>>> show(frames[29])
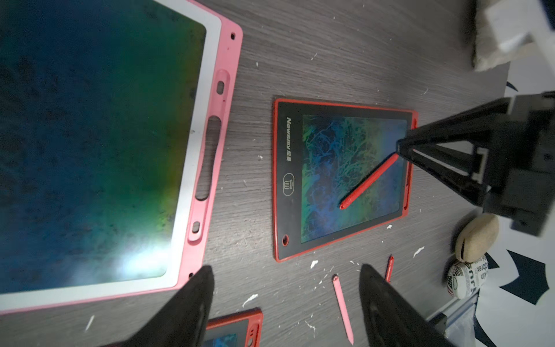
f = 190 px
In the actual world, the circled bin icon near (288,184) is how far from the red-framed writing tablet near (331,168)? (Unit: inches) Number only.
2.1
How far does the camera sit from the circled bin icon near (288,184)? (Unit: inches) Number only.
7.1
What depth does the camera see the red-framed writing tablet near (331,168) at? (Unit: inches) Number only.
8.0
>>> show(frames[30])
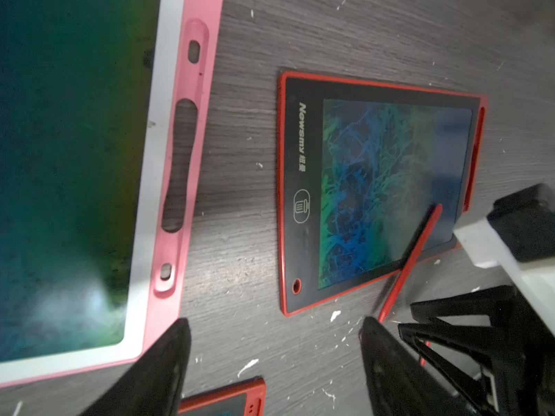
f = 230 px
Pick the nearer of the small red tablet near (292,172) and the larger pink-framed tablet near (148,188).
larger pink-framed tablet
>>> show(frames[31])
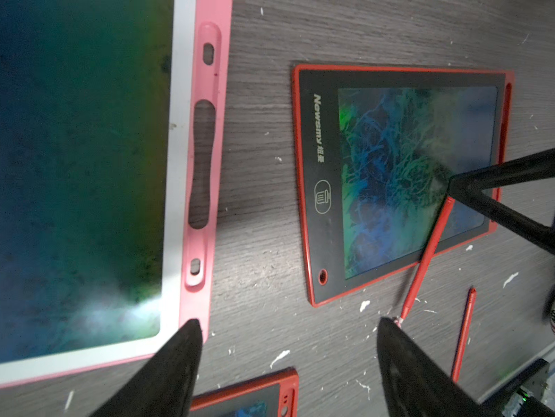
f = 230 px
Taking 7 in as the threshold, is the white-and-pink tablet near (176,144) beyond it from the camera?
no
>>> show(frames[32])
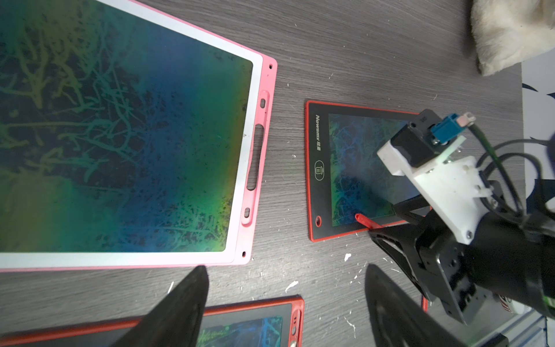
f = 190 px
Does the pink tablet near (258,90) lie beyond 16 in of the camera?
no
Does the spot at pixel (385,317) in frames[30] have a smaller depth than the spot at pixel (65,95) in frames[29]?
no
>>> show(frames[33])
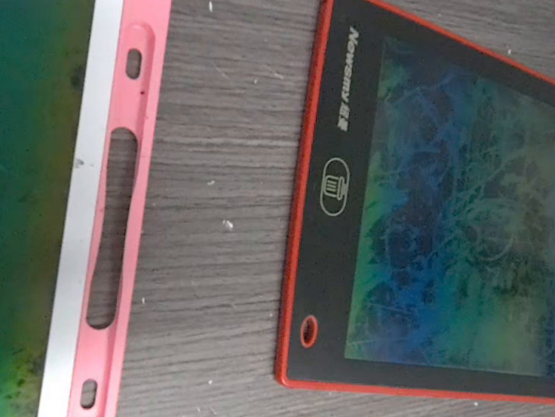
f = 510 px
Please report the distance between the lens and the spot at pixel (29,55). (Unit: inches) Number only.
5.7
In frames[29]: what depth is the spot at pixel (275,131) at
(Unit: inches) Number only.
6.6
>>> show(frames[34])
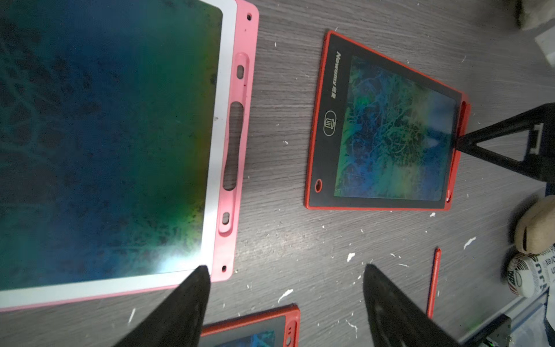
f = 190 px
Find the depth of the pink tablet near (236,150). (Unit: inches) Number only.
5.7
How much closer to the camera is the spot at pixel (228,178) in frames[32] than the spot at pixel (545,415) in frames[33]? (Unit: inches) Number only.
3.8
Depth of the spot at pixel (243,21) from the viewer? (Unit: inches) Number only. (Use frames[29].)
5.7
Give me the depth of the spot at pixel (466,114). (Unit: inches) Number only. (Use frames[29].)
5.6
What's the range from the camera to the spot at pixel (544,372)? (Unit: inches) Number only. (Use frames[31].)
14.0
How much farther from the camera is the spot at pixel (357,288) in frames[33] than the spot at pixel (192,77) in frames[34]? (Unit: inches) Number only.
3.2
